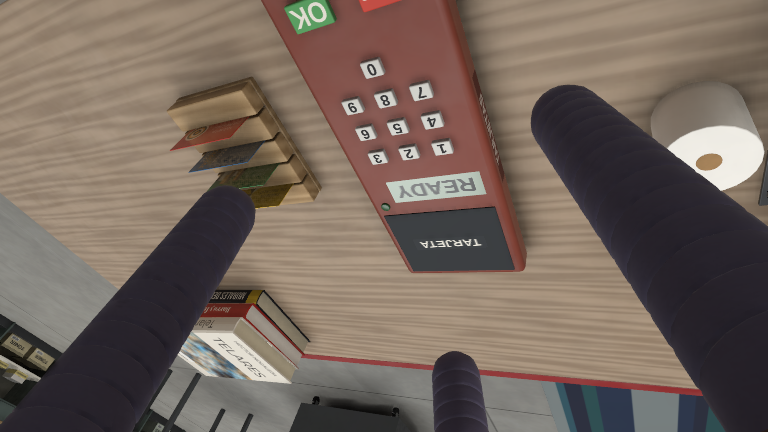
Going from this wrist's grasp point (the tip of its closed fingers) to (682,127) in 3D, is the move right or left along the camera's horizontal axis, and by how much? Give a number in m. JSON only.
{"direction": "right", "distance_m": 0.196}

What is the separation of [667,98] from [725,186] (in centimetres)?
7.6

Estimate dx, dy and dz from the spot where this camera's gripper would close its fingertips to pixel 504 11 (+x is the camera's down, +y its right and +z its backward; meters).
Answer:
(-0.158, 0.081, -0.190)

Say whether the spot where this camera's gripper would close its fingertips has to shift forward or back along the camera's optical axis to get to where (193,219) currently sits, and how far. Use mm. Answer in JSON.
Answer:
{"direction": "back", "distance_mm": 29}

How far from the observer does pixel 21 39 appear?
19.58 inches

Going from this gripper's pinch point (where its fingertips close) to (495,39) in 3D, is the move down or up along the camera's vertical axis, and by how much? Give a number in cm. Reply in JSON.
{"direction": "up", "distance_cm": 14.4}

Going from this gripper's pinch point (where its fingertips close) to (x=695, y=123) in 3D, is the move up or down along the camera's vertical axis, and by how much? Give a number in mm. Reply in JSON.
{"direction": "up", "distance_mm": 69}

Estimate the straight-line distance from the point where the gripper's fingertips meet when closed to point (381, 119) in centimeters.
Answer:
26.6

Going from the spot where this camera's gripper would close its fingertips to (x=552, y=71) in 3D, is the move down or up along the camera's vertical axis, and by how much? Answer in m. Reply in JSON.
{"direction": "up", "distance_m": 0.121}

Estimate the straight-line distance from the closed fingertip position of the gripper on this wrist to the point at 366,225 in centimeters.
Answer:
42.0

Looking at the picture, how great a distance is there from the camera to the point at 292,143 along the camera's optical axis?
1.597 feet

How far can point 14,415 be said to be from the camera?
0.212ft

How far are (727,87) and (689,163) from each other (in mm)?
63

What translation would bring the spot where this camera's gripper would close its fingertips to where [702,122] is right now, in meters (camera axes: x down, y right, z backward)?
(-0.069, 0.203, -0.156)

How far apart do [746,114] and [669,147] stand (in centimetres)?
5.2

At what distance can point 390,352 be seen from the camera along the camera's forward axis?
80.0 centimetres

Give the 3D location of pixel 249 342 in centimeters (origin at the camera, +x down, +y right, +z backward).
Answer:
(20.8, -22.1, -73.5)

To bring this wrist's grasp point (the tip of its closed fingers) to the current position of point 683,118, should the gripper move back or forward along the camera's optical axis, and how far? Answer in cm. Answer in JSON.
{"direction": "forward", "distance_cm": 17.0}

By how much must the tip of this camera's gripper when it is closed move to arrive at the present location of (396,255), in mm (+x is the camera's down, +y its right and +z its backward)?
(45, 8, -446)

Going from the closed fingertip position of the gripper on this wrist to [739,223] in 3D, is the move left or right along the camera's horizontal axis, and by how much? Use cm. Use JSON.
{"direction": "right", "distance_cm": 3.2}
